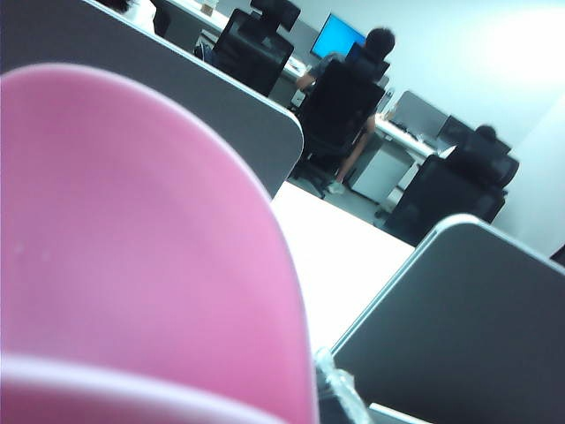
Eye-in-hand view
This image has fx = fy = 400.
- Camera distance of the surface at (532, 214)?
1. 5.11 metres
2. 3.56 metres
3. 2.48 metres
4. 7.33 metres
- 2
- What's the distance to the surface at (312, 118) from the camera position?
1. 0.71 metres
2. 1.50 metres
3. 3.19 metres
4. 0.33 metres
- 3
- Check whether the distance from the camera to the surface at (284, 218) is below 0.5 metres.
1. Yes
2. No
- 2
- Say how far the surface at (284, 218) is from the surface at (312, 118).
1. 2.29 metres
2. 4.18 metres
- 1
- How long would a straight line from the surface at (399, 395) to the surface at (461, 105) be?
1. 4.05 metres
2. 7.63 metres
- 1
